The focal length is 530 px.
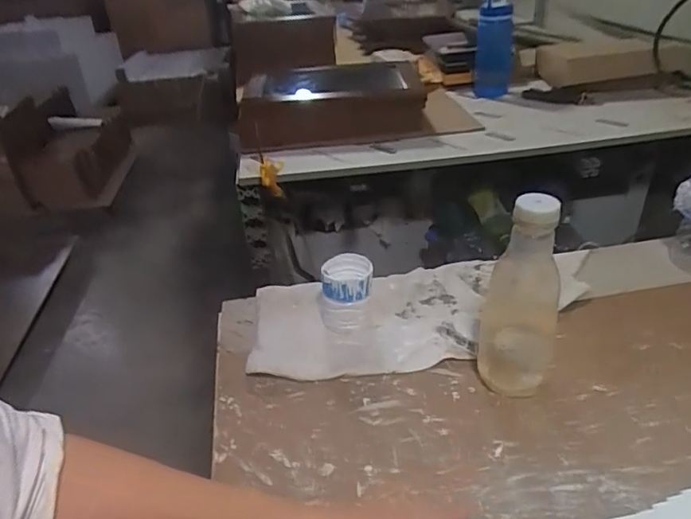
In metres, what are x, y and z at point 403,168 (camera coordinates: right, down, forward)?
(0.148, -0.234, 1.366)

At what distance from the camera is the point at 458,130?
4.939 feet

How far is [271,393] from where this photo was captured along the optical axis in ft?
2.061

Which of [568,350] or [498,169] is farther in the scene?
[498,169]

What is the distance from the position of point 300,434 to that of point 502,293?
262 millimetres

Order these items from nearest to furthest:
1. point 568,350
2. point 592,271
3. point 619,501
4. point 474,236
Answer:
point 619,501
point 568,350
point 592,271
point 474,236

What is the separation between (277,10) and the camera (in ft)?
8.815

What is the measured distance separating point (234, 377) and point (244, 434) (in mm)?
100

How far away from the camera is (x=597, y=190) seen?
1.771 m

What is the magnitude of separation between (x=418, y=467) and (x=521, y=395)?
0.150 metres

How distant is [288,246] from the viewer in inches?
68.12

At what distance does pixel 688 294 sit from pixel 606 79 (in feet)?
3.605

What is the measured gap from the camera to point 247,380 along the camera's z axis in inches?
25.45

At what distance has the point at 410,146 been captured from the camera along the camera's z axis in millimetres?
1439

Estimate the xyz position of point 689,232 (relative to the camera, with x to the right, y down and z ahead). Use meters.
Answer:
(0.521, -0.040, 0.809)

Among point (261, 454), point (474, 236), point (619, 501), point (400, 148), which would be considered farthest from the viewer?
point (474, 236)

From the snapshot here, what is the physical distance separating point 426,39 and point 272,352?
1.910m

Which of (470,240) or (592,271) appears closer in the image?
(592,271)

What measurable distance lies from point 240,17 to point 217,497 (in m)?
2.530

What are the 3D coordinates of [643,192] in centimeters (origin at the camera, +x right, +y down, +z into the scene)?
(96.6, -21.8, 172.7)

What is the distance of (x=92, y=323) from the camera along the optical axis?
2617 millimetres

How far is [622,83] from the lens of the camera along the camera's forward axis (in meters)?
1.614
